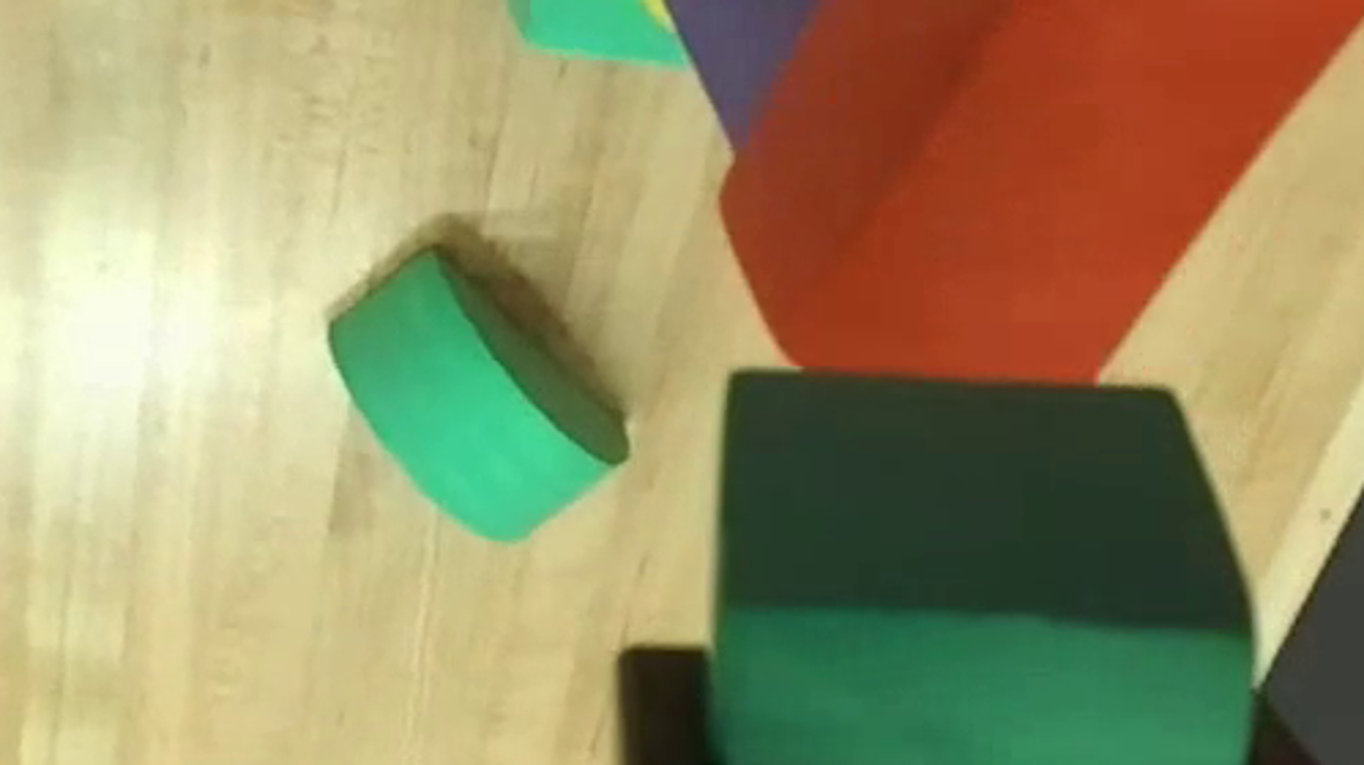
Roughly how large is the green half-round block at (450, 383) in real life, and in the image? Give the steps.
Physical size ≈ 7.2 cm
Edge pixels: (363, 296), (568, 501)
Apparent size = √((568 - 363)² + (501 - 296)²) = 290 px
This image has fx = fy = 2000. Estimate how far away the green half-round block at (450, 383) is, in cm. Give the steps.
Distance from the camera = focal length · physical size / apparent size = 2000 · 7.2 / 290 = 49.7 cm
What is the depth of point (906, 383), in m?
0.17
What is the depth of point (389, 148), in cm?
48.4
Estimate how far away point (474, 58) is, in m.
0.47
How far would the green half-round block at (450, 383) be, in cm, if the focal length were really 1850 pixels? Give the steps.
Distance from the camera = focal length · physical size / apparent size = 1850 · 7.2 / 290 = 45.9 cm
